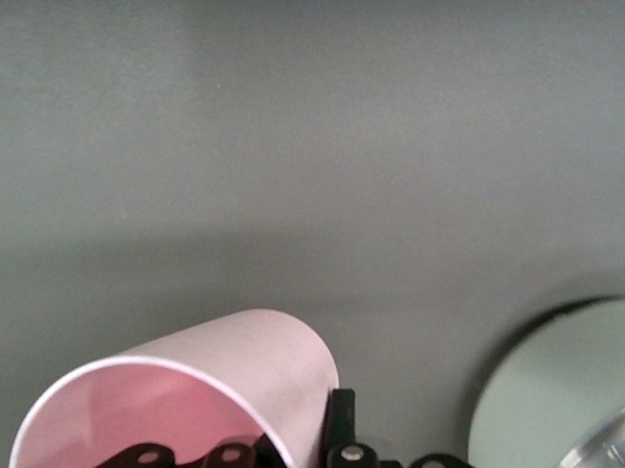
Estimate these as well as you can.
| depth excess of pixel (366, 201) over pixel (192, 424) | 169mm |
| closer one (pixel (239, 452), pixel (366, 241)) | pixel (239, 452) |
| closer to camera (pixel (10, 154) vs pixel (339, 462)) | pixel (339, 462) |
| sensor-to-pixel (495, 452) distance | 336mm |
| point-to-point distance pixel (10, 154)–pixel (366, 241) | 262mm |
